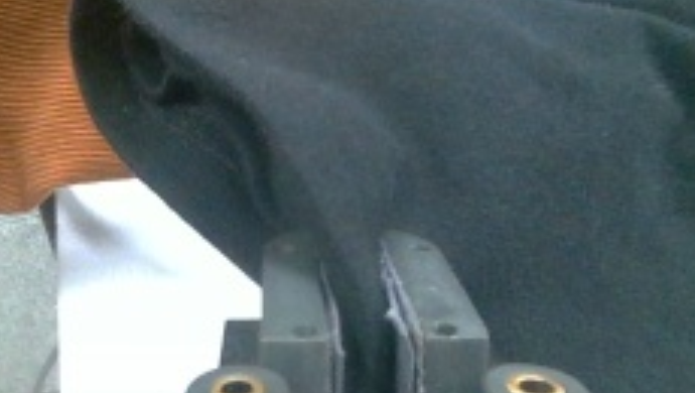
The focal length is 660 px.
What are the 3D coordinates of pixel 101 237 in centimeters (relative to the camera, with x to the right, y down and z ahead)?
(-11.8, 2.0, 30.4)

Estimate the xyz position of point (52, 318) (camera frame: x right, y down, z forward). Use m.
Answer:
(-0.524, 0.217, 1.106)

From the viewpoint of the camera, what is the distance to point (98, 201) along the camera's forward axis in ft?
1.06

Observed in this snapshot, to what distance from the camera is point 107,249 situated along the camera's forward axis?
0.981 feet

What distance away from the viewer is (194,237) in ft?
1.02

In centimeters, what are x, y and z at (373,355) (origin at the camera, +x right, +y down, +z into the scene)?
(0.3, 2.2, 9.1)

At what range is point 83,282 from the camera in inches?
11.10

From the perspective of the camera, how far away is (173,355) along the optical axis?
260 millimetres

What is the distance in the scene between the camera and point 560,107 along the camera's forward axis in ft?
0.53

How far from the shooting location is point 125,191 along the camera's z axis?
0.33 metres

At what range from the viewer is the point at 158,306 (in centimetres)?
27.7

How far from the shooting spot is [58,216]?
12.32 inches
